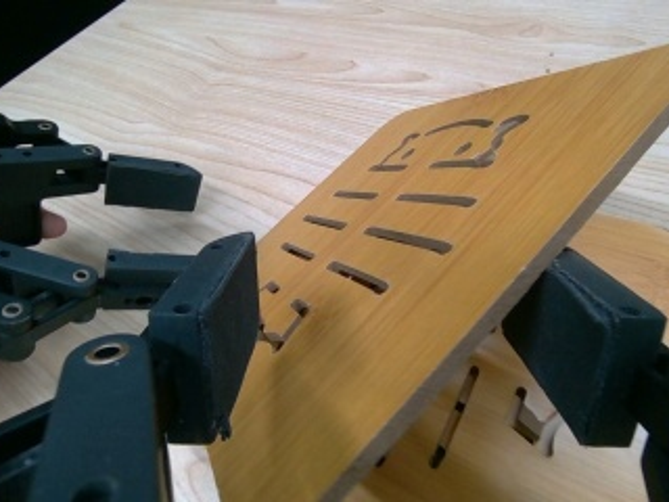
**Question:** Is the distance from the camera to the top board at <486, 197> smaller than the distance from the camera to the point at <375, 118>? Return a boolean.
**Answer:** true

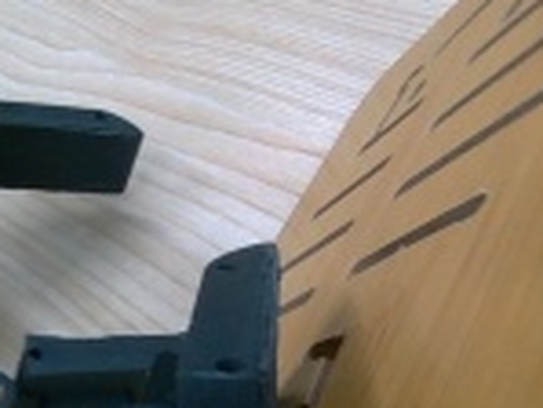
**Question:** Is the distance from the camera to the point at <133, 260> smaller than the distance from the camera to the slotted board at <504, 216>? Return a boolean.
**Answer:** false

